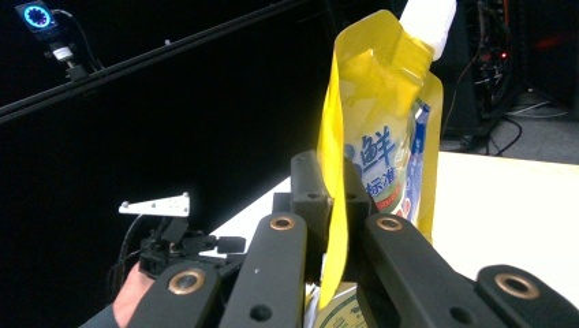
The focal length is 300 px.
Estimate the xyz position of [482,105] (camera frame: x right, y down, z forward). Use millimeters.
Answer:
(1095, -331, 1656)

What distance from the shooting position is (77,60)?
0.931 metres

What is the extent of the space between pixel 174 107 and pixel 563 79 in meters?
1.913

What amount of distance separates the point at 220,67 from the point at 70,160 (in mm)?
605

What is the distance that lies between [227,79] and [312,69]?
422 mm

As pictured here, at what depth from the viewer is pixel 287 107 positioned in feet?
4.399

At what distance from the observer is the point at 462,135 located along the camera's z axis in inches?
64.72

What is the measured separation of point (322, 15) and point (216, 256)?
125.1 cm

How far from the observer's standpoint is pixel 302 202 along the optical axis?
0.081 m

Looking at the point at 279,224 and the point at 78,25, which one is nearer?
the point at 279,224

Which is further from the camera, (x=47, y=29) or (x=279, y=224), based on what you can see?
(x=47, y=29)

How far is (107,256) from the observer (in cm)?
104.6

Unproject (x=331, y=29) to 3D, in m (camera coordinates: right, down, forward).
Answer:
(0.195, -0.615, 1.343)

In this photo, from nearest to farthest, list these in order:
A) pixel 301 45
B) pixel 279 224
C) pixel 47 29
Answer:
pixel 279 224
pixel 47 29
pixel 301 45

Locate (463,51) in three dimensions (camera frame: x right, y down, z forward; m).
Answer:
(0.841, -0.544, 1.410)

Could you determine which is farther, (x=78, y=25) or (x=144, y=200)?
(x=144, y=200)

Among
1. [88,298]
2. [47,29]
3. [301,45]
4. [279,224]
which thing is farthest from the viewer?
[301,45]

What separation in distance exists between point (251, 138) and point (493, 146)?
1313 mm

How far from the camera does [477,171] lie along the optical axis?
450 mm

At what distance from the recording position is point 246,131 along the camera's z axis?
125.4cm

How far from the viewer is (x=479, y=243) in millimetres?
342

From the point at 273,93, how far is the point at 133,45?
557mm

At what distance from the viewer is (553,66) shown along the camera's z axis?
1565 millimetres
